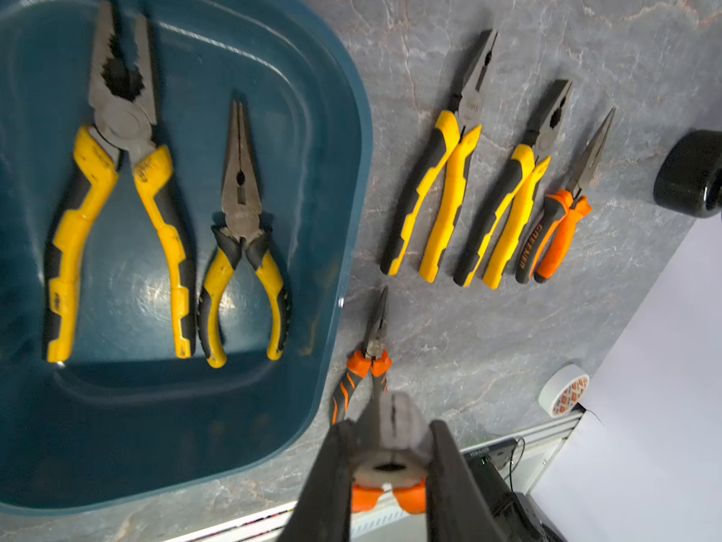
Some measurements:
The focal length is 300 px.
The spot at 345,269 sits 6.5 in from the camera.
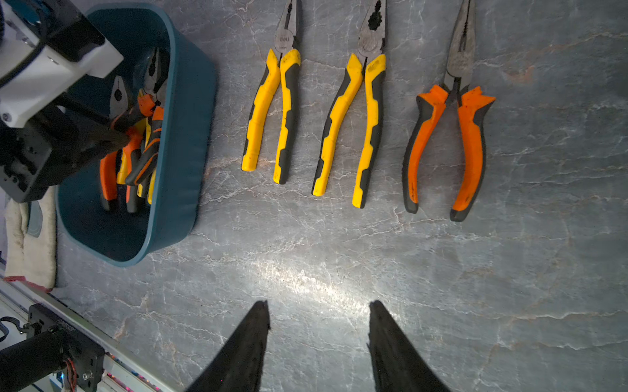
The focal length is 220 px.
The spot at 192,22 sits 10.9 in from the camera.
